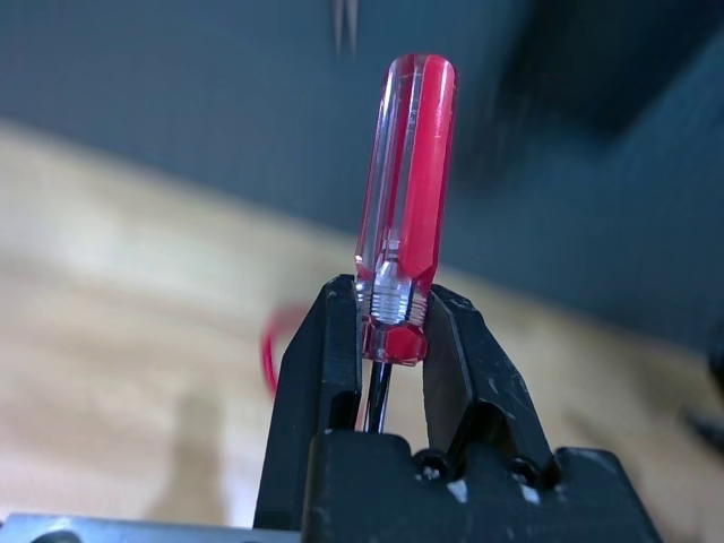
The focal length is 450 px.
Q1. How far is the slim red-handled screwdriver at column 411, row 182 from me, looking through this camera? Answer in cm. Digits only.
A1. 11.6

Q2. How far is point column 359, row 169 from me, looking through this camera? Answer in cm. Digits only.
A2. 33.8

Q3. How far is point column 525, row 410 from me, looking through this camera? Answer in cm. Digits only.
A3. 8.0

